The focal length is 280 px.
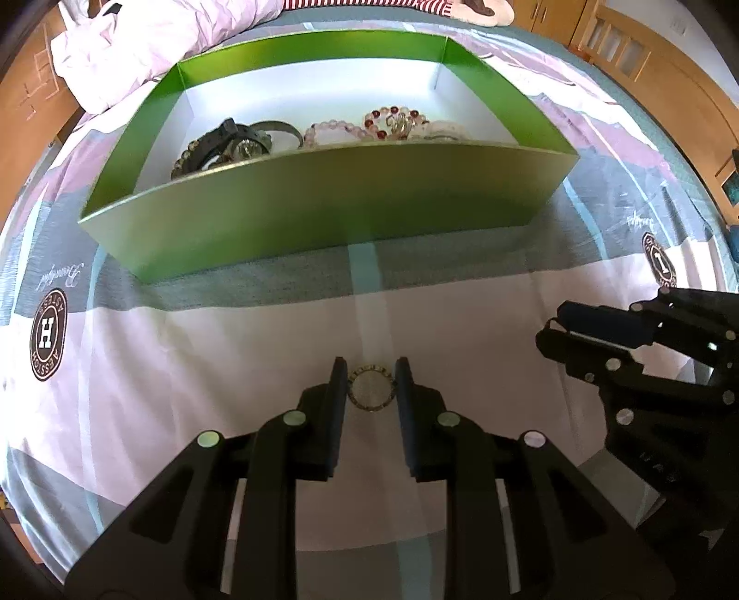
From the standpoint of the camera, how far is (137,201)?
0.086 m

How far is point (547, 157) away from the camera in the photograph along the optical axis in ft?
0.389

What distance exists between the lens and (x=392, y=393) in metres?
0.133

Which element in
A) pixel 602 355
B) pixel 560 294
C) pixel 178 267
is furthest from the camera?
pixel 560 294

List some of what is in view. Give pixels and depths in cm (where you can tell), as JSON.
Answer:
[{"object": "gold-rimmed ring", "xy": [372, 391]}, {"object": "bedsheet", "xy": [185, 369], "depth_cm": 12.7}, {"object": "bracelets", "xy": [393, 123]}, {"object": "green box", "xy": [324, 217], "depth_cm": 13.6}]

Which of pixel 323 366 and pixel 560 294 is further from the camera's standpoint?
pixel 560 294

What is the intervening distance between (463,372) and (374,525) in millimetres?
92

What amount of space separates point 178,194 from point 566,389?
0.229 meters

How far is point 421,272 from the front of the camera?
16.1cm

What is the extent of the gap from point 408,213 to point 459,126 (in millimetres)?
81

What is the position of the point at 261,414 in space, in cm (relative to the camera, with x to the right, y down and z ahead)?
(-5.3, 5.9, 12.3)

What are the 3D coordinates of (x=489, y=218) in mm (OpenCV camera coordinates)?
(78, -49, 168)

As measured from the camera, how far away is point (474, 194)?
0.141m

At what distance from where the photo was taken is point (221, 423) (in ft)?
0.389

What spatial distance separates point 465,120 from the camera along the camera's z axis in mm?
221

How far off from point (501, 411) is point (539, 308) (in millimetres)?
70

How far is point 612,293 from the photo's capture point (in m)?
0.169

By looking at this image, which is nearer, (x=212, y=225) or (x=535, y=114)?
(x=212, y=225)
